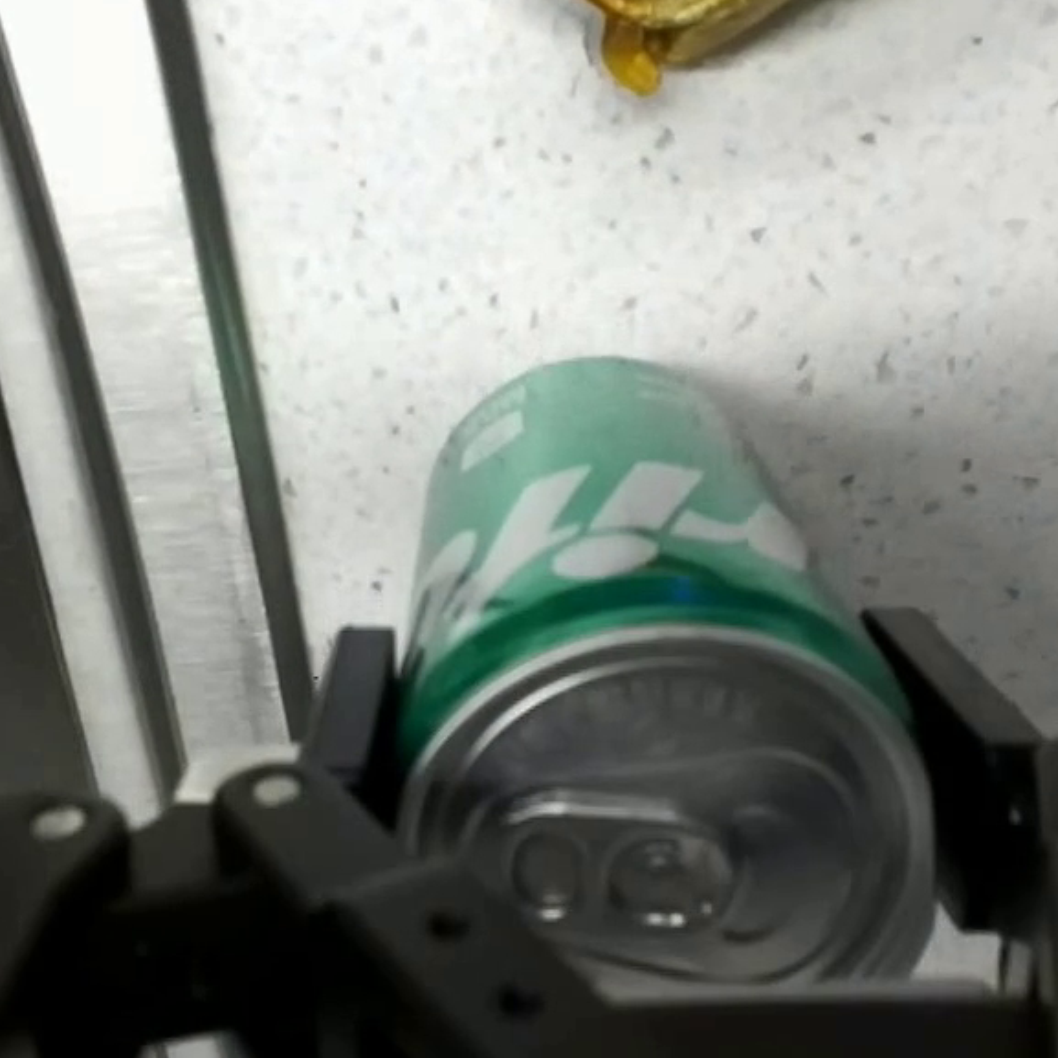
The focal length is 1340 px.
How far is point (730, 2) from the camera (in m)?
0.19
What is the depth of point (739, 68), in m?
0.21
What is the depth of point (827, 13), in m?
0.20
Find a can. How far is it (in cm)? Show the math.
Location: (655, 738)
Opposite edges: (404, 683), (882, 660)
Apparent size = sqrt((882 - 404)**2 + (683 - 660)**2) = 479 px
Real size ~ 4.9 cm
Depth = focal length * real size / apparent size = 1340 * 4.9 / 479 = 13.7 cm
